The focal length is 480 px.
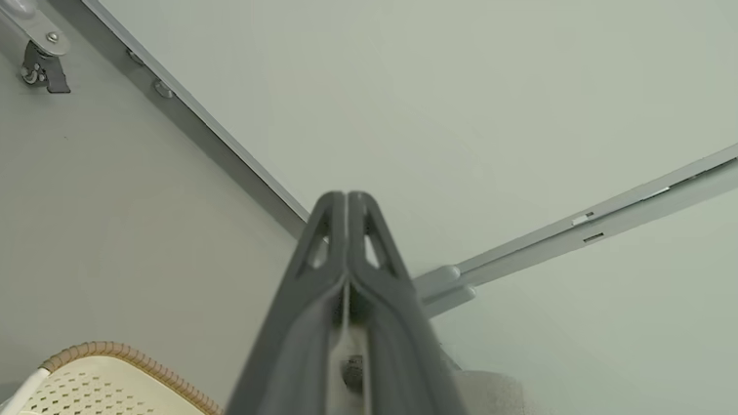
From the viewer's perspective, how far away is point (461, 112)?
739mm

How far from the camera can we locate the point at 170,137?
764 millimetres

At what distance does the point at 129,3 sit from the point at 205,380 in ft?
1.763

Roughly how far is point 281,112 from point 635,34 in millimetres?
513

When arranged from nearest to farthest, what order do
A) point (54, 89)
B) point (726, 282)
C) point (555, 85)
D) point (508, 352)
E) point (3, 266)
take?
point (3, 266), point (54, 89), point (555, 85), point (726, 282), point (508, 352)

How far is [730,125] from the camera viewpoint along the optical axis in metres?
0.738

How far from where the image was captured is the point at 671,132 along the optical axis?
75.0 centimetres

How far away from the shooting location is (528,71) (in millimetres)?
693

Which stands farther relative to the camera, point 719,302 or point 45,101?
point 719,302

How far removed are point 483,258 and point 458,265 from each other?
0.163 feet

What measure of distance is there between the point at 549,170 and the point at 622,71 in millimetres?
184

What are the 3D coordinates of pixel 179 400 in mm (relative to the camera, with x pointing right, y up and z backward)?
(-176, -181, -439)

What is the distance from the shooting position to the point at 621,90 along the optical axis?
70.7cm

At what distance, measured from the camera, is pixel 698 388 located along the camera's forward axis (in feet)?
3.804

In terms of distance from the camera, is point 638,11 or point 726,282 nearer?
point 638,11

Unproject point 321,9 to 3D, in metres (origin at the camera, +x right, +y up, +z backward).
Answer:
(-0.064, 0.273, -0.642)

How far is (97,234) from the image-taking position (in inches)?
23.06

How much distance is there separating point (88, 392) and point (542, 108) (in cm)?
68.0

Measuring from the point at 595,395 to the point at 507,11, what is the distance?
3.188 feet

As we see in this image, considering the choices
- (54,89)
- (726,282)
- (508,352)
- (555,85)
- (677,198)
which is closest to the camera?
(54,89)

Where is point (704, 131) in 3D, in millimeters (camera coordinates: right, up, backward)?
(506, 116, -746)

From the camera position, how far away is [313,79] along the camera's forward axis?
2.321 feet
